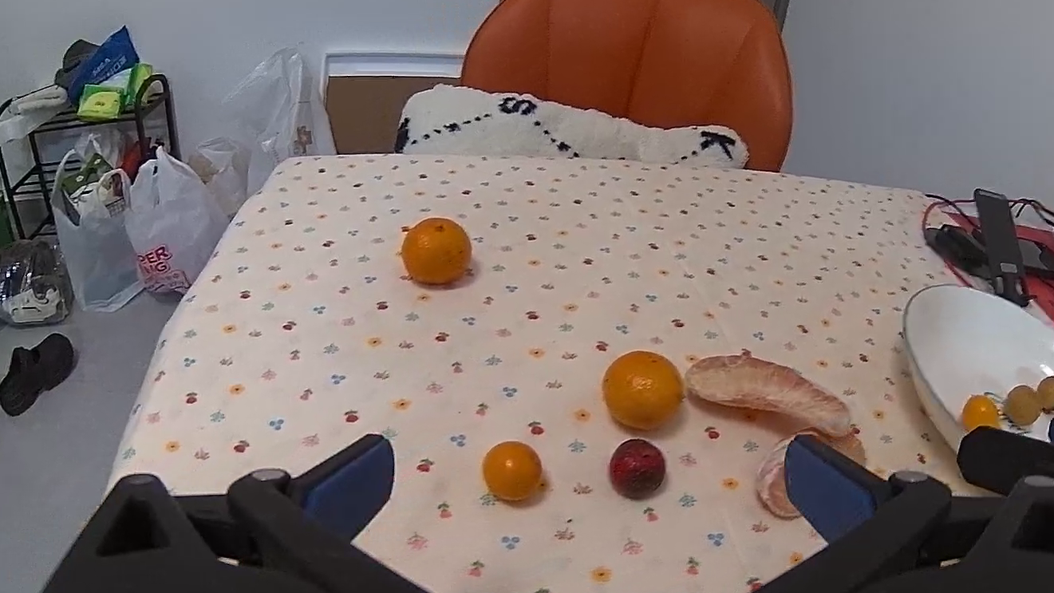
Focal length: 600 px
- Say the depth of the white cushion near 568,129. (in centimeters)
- About 76.6 centimeters.
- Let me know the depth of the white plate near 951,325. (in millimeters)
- Depth: 374 millimeters.
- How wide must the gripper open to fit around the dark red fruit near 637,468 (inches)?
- 1.0 inches
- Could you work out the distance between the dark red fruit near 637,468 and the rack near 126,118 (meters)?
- Just about 1.702 meters.
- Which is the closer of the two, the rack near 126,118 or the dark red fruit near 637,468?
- The dark red fruit is nearer.
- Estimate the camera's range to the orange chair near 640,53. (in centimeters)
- Roughly 83.4 centimeters from the viewpoint.
